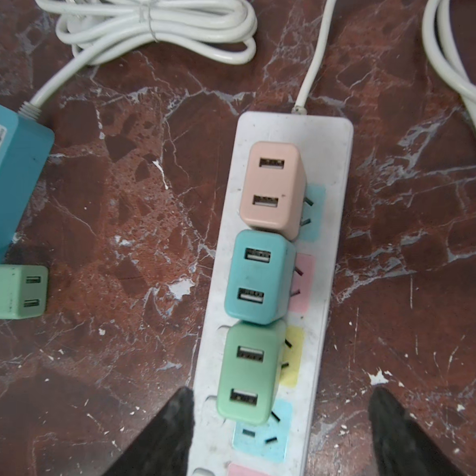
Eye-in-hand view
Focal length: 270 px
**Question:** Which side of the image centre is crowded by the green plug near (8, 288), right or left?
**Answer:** Left

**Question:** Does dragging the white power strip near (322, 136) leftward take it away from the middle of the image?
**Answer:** No

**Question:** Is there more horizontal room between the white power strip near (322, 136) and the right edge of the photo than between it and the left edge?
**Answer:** No

